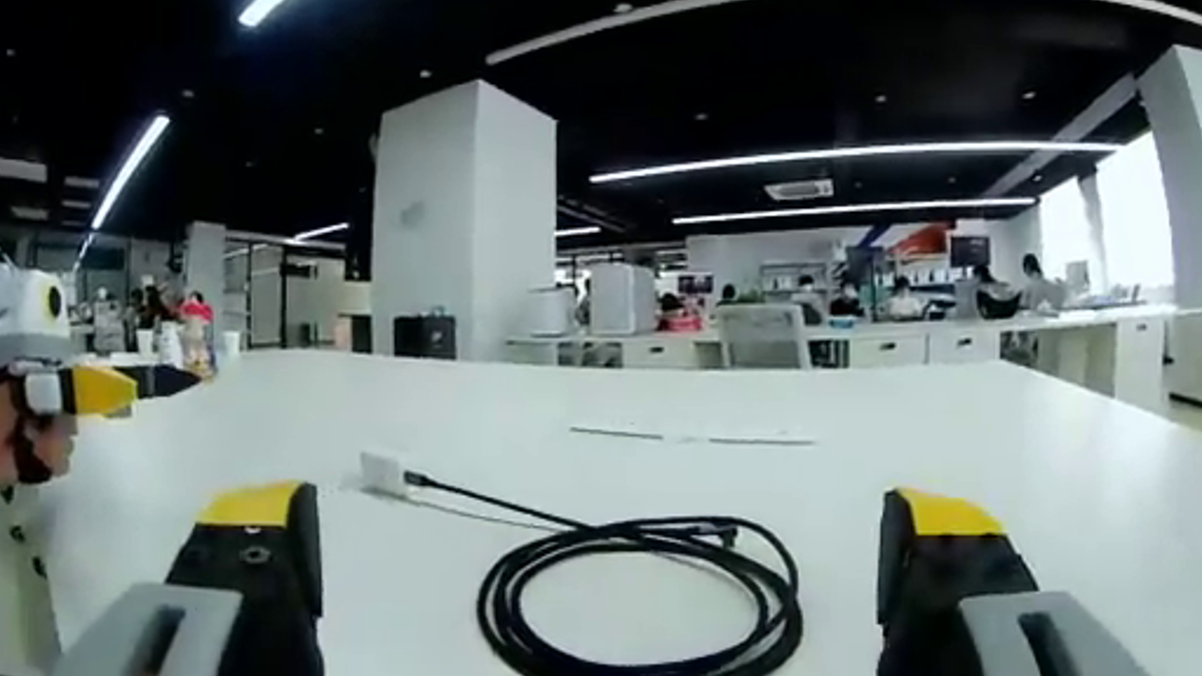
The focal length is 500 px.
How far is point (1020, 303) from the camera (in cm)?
240.3
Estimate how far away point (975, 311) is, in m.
2.63
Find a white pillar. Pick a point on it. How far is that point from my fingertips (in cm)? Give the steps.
Where the fingertips would meet: at (640, 483), depth ≈ 12.8 cm
White pillar: at (463, 203), depth ≈ 326.9 cm
Forward = object depth - fingertip depth = 326.9 - 12.8 = 314.1 cm
Right of the fingertips ≈ -93.7 cm
Down from the fingertips ≈ -58.7 cm
Distance = √(forward² + right² + down²) = √(314.1² + (-93.7)² + (-58.7)²) = 333.0 cm
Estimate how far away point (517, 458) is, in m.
0.48
